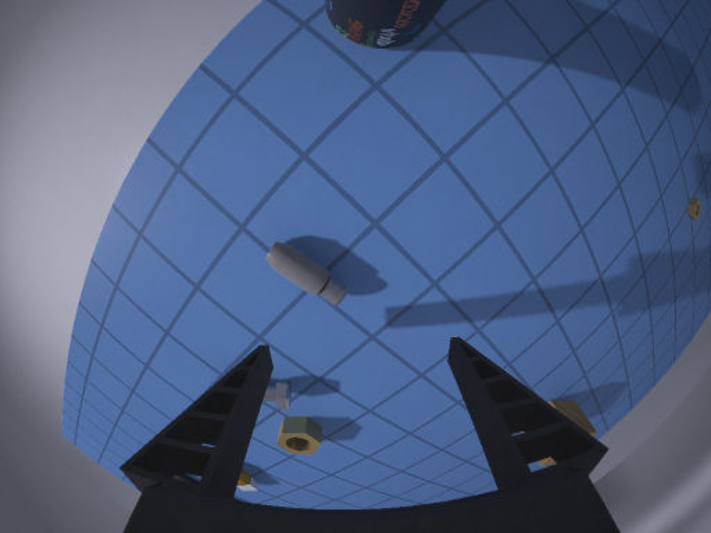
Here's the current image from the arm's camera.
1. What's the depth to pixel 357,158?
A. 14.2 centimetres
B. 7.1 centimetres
A
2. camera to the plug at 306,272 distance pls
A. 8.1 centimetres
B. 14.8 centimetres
B
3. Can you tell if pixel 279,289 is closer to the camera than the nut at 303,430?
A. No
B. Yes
B
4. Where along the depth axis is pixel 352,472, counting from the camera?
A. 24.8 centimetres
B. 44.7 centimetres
A
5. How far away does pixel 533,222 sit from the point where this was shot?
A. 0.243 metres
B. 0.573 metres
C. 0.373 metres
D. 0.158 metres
D
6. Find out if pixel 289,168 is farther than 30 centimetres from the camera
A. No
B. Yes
A
